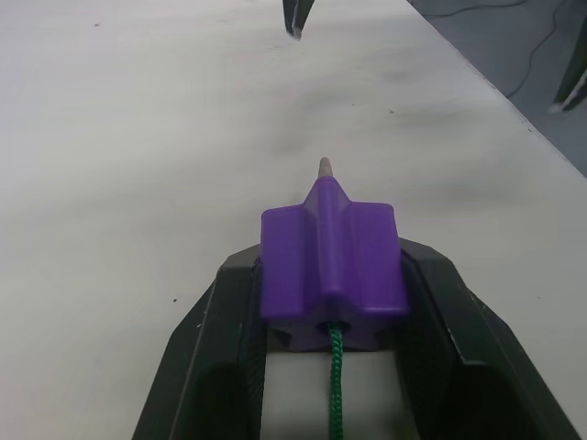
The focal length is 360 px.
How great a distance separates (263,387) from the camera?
78mm

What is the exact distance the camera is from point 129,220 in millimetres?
120

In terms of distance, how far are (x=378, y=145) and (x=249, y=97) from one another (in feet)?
0.220

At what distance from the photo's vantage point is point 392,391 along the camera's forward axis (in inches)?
3.18

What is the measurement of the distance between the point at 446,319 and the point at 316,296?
0.023m

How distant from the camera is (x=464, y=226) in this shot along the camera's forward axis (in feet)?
0.365

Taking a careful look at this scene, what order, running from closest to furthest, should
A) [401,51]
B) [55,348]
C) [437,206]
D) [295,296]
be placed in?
1. [295,296]
2. [55,348]
3. [437,206]
4. [401,51]

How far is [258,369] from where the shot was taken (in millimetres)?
70

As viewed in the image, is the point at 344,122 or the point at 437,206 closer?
the point at 437,206

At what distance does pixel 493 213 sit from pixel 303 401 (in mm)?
83

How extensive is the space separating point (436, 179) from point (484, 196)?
0.017 metres

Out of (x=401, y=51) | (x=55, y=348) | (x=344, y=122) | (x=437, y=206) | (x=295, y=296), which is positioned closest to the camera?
(x=295, y=296)

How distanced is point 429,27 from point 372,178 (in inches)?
5.52

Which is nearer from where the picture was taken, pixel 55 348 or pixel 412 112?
pixel 55 348

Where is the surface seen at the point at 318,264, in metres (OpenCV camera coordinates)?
(0.005, 0.009, 0.070)

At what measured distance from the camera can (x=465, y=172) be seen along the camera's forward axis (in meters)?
0.128

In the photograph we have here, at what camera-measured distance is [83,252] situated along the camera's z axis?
0.368ft

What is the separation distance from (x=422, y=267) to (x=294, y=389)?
0.040m

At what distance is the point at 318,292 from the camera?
6.7 cm

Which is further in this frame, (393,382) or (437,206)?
(437,206)

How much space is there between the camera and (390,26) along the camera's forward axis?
0.708 ft

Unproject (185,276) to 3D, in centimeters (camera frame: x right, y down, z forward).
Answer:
(-3.1, 1.7, 10.4)

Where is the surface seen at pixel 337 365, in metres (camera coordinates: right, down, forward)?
(0.009, 0.031, 0.075)
